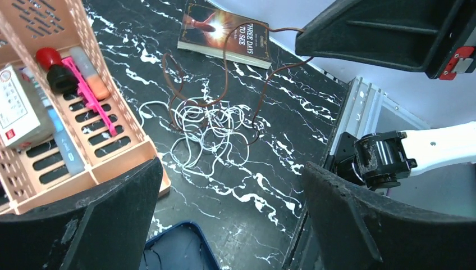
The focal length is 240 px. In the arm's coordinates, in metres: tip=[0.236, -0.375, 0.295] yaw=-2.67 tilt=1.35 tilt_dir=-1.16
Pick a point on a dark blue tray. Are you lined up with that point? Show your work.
Dark blue tray: pixel (177, 250)
Going straight down, the gripper lands at: (186, 219)
Error right in the picture ≈ -0.006 m
Error up in the picture ≈ -0.042 m
Picture right, in the arm's axes = (cos(yaw), sin(yaw)) = (cos(-2.67), sin(-2.67)) = (-0.891, -0.454)
Picture up, in the arm's axes = (-sin(yaw), cos(yaw)) = (0.454, -0.891)
Move = error right · picture right + error up · picture up = -0.006 · (-0.891, -0.454) + (-0.042) · (0.454, -0.891) = (-0.014, 0.040) m
Target = tip + move = (0.236, -0.375) + (-0.014, 0.040) = (0.222, -0.335) m
Length of the move = √((-0.014)² + 0.040²) = 0.042 m
Lined up (within 0.02 m)? 0.042 ≥ 0.02, so no
